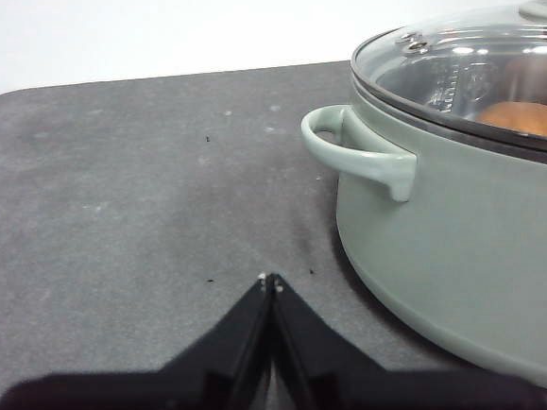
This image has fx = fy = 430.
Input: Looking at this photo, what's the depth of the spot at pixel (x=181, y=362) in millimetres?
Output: 82
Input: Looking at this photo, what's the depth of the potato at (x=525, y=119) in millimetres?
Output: 278
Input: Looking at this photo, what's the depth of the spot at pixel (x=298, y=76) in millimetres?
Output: 685
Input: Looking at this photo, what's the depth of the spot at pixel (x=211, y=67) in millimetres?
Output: 747
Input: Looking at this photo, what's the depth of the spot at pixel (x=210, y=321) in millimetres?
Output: 279
